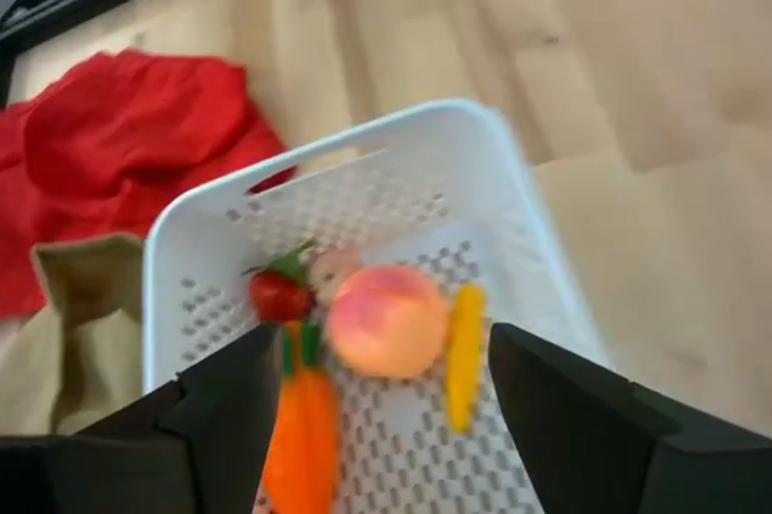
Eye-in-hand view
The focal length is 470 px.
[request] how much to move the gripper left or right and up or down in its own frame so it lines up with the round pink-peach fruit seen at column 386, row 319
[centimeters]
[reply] The in-plane displacement from the gripper axis to the round pink-peach fruit seen at column 386, row 319 amounts to 0.7 cm right and 3.4 cm down.
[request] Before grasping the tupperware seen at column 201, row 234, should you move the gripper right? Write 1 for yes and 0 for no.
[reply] 0
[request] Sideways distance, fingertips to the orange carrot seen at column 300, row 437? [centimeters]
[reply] The sideways correction needed to align the end effector with the orange carrot seen at column 300, row 437 is 2.9 cm left.
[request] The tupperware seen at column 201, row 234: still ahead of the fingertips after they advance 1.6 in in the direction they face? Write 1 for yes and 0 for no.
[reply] 1
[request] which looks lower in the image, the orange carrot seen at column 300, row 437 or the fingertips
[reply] In the image, the orange carrot seen at column 300, row 437 appears lower than the fingertips.
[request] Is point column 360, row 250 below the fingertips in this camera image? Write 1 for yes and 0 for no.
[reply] 0.
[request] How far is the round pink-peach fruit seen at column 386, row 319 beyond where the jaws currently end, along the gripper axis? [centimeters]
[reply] Depth-wise, along the approach, the round pink-peach fruit seen at column 386, row 319 lies in front of the fingers by 7.7 cm.
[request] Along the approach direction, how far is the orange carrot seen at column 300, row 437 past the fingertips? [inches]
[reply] Looking down the gripper's axis, the fingertips are behind the orange carrot seen at column 300, row 437 by 2.5 in.
